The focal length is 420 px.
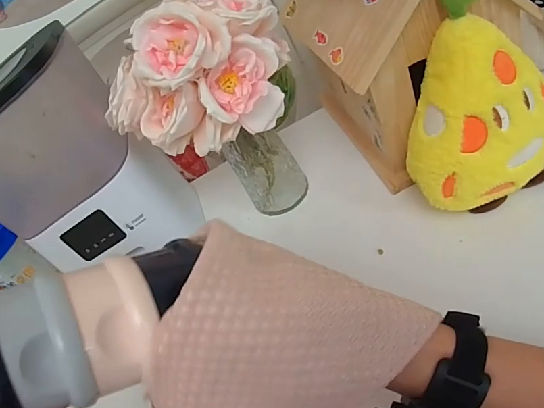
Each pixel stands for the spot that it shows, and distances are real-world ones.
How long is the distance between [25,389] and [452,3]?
41.3cm

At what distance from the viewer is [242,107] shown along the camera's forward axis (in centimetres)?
34.8

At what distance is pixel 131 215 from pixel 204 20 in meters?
0.216

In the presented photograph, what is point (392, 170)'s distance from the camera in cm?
46.4

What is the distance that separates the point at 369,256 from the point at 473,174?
0.454 ft

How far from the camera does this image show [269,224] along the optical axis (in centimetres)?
50.5

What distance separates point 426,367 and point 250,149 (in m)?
0.311

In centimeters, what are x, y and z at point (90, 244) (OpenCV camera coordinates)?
(-20.0, 4.2, 43.0)

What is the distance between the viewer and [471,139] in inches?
13.44

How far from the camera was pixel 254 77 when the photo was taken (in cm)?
35.5

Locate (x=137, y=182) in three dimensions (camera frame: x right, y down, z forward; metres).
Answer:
(-0.141, -0.025, 0.424)

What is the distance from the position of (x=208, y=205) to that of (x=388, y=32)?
1.142 feet

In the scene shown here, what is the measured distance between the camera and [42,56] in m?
0.312

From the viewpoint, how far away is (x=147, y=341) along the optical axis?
0.189 m

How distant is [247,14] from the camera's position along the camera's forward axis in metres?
0.322

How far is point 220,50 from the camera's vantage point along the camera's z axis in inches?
12.82

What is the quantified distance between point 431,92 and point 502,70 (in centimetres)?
7.2

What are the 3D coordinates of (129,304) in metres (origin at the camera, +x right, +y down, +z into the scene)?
(-0.070, 0.048, 0.191)
